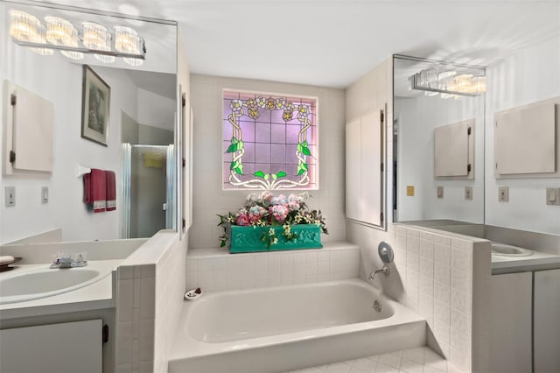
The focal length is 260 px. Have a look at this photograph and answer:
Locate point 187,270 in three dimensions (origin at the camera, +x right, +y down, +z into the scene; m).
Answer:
(-0.75, 0.69, 2.09)

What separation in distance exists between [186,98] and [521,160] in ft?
8.43

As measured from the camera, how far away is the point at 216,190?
2418mm

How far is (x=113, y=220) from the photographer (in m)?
1.60

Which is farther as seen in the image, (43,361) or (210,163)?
(210,163)

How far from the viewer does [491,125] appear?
7.09ft

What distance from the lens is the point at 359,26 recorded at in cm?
164

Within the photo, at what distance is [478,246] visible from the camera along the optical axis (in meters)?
1.41

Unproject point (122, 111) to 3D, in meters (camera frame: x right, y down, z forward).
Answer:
(-1.00, -0.47, 1.63)

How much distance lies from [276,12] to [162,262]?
4.91ft

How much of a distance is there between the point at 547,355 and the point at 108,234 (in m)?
2.86

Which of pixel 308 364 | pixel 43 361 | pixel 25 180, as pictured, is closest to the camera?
pixel 43 361

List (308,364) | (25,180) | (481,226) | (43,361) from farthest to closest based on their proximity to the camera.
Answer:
(481,226)
(308,364)
(25,180)
(43,361)

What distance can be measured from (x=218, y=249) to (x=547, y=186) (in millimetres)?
2562

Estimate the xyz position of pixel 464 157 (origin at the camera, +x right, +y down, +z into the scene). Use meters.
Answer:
(1.57, -0.25, 2.19)

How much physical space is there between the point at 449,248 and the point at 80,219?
220cm

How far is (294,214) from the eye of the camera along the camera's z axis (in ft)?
7.72

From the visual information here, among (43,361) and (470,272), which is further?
(470,272)

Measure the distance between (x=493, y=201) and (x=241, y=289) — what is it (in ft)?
7.34

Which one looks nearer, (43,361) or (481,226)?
(43,361)

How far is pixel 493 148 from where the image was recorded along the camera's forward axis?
2127 millimetres

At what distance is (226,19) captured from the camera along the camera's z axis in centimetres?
157

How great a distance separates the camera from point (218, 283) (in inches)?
84.4
